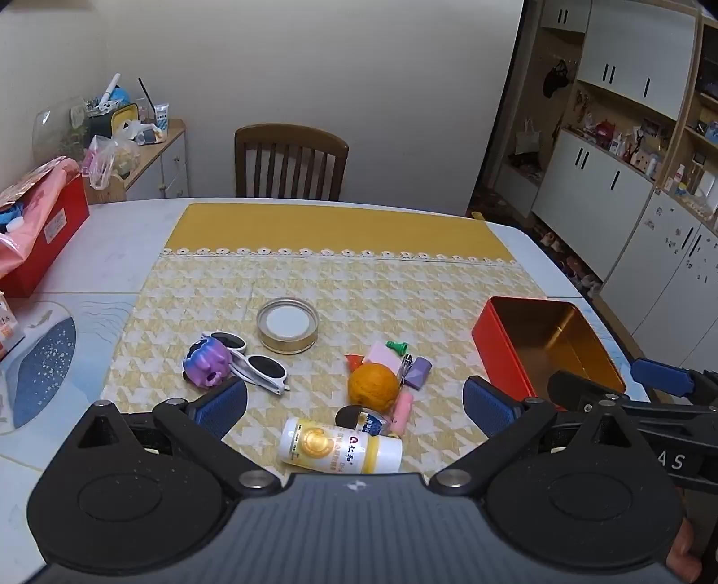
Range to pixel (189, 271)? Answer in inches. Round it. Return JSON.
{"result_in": 19}

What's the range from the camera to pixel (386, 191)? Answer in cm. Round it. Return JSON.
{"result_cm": 142}

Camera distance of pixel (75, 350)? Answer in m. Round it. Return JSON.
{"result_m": 0.33}

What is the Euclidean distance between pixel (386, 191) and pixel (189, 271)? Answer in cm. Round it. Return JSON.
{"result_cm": 112}

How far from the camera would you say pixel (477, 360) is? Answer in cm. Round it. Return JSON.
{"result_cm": 43}

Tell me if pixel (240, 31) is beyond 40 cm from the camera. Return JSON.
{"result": true}

